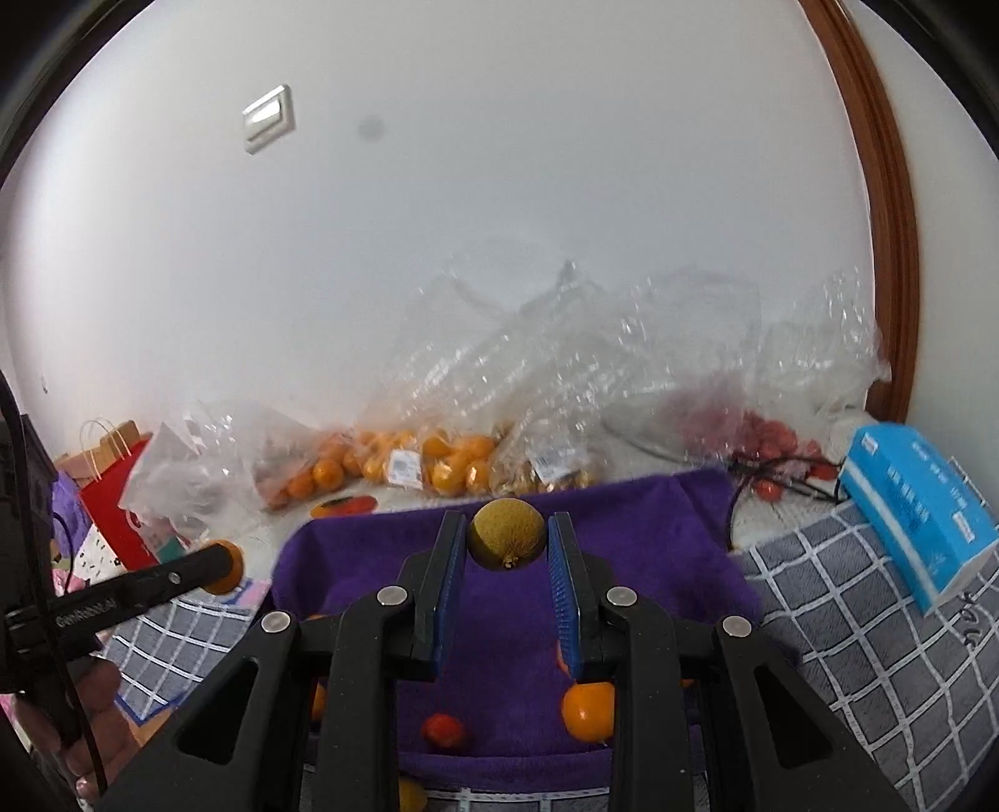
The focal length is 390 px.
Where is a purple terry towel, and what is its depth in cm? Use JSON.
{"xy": [657, 528], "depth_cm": 26.3}
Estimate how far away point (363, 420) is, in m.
0.443
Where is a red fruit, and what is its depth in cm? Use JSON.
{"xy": [442, 731], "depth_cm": 14.9}
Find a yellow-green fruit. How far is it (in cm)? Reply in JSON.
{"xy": [507, 536], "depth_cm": 11.0}
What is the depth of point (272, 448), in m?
0.367
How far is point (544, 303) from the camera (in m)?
0.383
